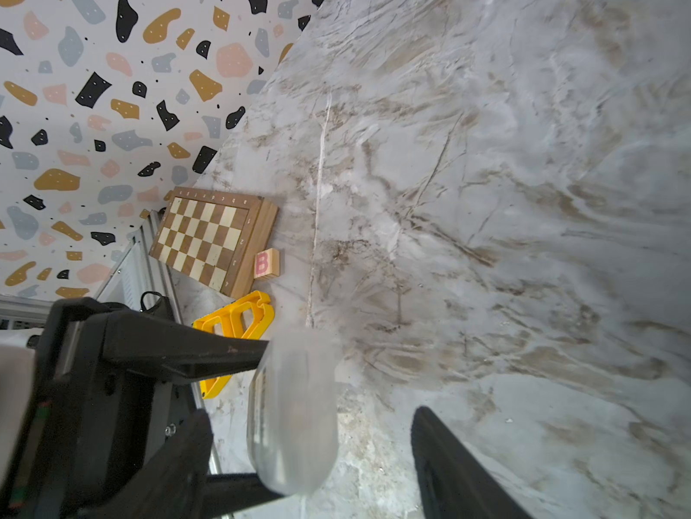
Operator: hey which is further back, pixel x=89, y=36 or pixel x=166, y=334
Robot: pixel x=89, y=36
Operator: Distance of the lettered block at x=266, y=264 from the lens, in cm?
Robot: 33.4
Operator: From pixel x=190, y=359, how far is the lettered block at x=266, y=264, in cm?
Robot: 22.7
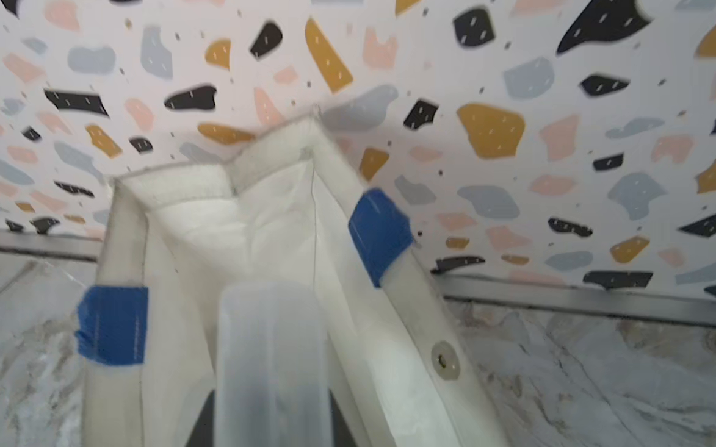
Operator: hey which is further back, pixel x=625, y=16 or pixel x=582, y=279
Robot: pixel x=582, y=279
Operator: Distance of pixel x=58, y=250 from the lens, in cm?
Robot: 44.8
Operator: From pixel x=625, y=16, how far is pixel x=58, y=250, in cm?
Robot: 56.9
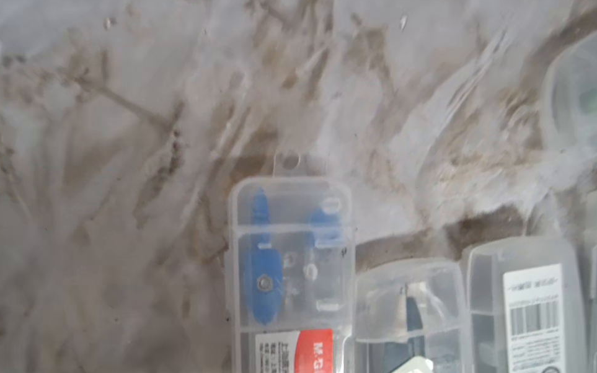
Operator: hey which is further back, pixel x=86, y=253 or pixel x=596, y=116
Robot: pixel x=596, y=116
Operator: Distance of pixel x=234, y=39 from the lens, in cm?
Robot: 15.0
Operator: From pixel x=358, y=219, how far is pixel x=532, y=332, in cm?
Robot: 7.8
